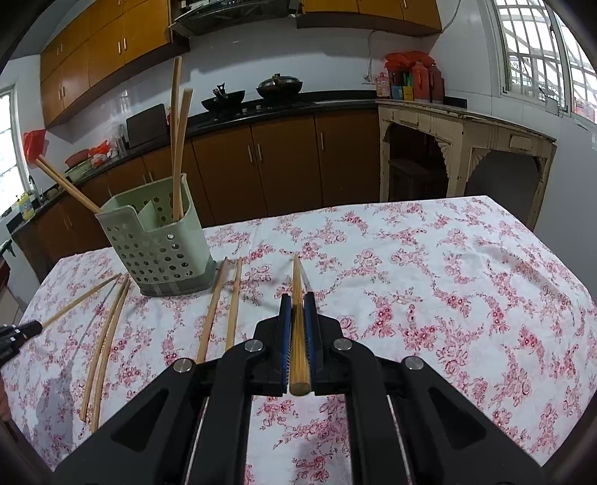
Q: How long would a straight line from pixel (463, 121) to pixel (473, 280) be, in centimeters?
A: 60.0 cm
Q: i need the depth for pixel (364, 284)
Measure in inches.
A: 10.8 in
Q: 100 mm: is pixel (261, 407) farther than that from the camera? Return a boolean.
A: true
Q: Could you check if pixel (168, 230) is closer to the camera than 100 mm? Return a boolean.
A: false
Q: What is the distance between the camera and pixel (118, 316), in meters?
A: 0.255 m
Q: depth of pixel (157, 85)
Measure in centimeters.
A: 136.4 cm
